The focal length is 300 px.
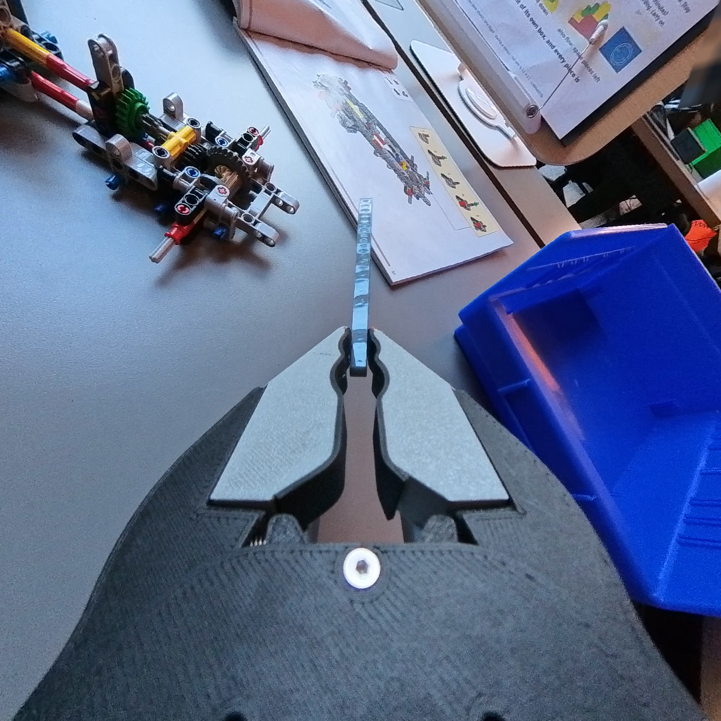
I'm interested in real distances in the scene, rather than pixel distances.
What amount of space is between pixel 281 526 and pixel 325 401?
1.49 inches

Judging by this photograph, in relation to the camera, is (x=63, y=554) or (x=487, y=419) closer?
(x=487, y=419)

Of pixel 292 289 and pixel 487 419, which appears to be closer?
pixel 487 419

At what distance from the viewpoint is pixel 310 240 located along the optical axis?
0.215 m

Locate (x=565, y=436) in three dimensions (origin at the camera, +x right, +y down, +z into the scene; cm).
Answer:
(12.5, 4.6, 18.4)

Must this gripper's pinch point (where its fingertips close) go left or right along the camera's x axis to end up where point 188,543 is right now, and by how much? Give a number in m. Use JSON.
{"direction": "left", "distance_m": 0.032}

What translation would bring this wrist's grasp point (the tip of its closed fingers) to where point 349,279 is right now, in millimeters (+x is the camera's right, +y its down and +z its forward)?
(-8, -45, 66)

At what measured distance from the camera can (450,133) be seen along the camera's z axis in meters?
0.388

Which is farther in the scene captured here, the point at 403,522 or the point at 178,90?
the point at 178,90

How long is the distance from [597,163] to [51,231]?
79.74 inches

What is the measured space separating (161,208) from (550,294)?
34.7 cm

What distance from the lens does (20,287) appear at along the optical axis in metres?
0.130

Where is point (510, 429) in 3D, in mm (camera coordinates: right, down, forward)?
(111, 51, 224)

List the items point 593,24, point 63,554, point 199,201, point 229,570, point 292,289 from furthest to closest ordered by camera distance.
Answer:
point 593,24, point 292,289, point 199,201, point 63,554, point 229,570

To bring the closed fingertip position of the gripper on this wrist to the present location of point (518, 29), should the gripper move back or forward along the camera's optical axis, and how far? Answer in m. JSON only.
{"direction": "forward", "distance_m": 0.169}

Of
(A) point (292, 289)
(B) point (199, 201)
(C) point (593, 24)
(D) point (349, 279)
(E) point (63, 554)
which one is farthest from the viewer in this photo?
(C) point (593, 24)

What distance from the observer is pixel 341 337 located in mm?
123

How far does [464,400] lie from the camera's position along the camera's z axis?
0.092 m

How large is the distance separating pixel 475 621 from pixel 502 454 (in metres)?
0.039

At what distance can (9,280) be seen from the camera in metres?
0.129

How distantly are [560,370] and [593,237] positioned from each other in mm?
151

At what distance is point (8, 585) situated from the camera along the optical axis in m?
0.100

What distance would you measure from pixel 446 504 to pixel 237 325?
0.144 metres

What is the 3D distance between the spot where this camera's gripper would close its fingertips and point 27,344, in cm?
13.9

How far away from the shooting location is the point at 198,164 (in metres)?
0.171

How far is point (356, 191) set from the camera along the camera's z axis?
0.252 m

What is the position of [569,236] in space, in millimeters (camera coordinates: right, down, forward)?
(116, -69, 168)
